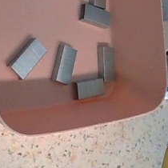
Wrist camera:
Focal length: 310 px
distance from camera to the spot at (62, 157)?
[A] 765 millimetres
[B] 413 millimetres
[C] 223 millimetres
[C]
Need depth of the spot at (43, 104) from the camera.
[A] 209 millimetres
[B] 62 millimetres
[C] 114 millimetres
[A]
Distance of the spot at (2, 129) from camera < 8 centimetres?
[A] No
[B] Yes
[A]
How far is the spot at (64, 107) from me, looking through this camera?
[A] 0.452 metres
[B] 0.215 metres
[B]
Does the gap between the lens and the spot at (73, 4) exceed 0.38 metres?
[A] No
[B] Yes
[A]
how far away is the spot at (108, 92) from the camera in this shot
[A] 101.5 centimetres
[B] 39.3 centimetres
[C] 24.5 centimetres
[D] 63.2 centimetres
[C]
